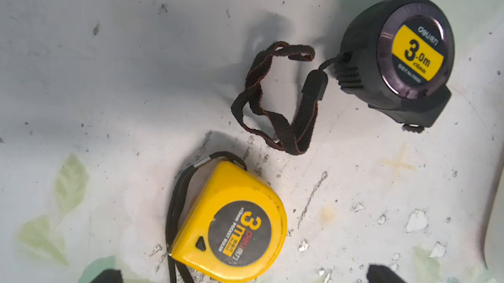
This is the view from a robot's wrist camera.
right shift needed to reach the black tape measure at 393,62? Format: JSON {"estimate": true}
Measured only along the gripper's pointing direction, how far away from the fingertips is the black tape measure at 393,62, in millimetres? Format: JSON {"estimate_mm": 75}
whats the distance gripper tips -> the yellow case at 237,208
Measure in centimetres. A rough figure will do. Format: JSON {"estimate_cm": 5}
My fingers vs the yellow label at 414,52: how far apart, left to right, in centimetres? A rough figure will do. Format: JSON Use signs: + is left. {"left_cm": -9}
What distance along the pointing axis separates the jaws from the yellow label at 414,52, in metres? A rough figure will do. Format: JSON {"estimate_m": 0.08}
